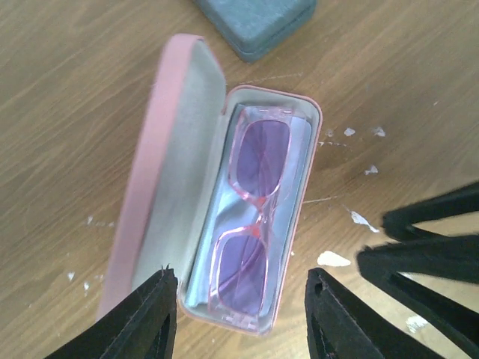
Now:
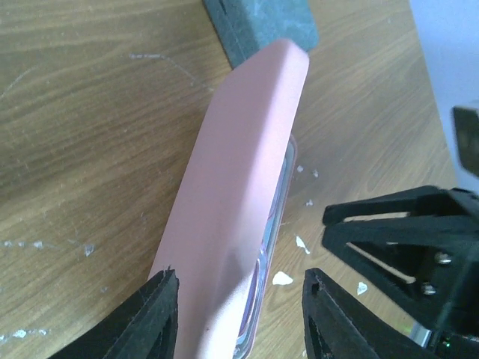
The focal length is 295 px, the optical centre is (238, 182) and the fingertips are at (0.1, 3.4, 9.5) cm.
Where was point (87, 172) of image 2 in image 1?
[128, 177]
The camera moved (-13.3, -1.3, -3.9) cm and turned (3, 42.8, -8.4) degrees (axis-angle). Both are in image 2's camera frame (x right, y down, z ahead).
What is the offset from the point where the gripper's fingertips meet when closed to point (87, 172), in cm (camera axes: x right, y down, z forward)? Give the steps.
Same point in image 1: (128, 177)
Lens distortion: small
Without the rotation = (128, 177) rotated by (-3, -42.8, 8.4) degrees = (-340, 134)
Parallax in x = -340 - 87 = -427 px
Pixels from centre = -340 - 238 = -578 px
Depth = (focal length * move right - pixels from centre * move ahead) / parallax = (295 * (-13.3) - (-578) * (-3.9)) / (-427) = (-3923.5 - 2254.2) / (-427) = -6177.7 / (-427) = 14.5 cm
Right of the camera = (x - centre x) * depth / focal length = (87 - 238) * 14.5 / 295 = -7.4 cm
Down from the camera = (y - centre y) * depth / focal length = (172 - 182) * 14.5 / 295 = -0.5 cm
Offset = (right, down, depth) - fingertips = (-7.4, -0.5, 14.5) - (0.1, 3.4, 9.5) = (-7.5, -3.9, 5.0) cm
Is that point where the fingertips would close? no
